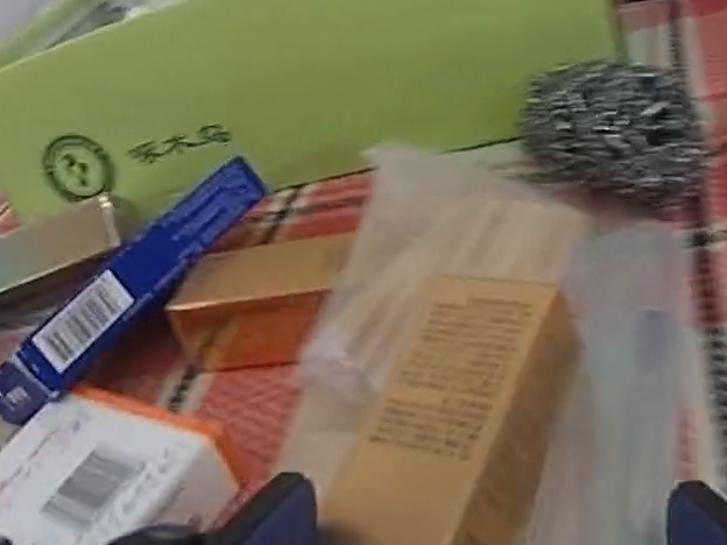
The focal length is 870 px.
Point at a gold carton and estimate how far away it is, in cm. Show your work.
Position in the image: (452, 439)
Endpoints: (364, 415), (537, 490)
Apparent size = sqrt((537 - 364)^2 + (490 - 415)^2) = 189 px
True size: about 3.8 cm
Distance from the camera = focal length * true size / apparent size = 870 * 3.8 / 189 = 17.5 cm
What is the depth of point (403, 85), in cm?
31.5
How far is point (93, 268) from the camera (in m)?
0.309
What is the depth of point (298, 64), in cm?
31.0
